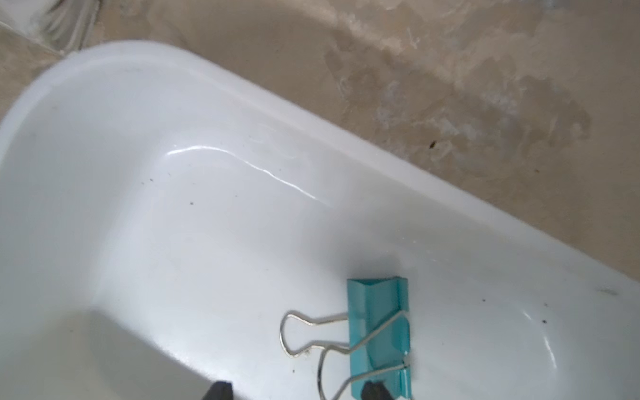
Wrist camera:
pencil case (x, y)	can't see any pencil case
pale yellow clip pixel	pale yellow clip not found
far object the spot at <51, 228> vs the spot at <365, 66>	the spot at <365, 66>
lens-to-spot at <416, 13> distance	16.6cm
